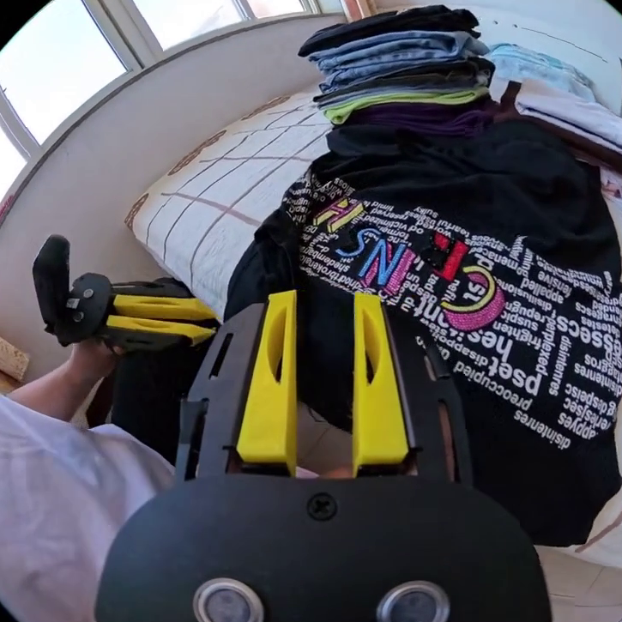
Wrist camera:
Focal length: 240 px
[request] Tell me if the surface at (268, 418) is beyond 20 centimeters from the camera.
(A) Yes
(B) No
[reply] (B) No
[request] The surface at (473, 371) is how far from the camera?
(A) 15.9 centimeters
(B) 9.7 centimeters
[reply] (A) 15.9 centimeters
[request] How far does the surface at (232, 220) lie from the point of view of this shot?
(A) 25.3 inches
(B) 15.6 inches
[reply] (B) 15.6 inches
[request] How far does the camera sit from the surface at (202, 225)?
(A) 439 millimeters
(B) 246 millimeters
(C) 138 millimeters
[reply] (A) 439 millimeters
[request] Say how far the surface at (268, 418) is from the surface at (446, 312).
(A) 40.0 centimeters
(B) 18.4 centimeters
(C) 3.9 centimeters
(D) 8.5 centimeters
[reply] (B) 18.4 centimeters
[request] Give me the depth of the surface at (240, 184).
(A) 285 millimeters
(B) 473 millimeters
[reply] (B) 473 millimeters
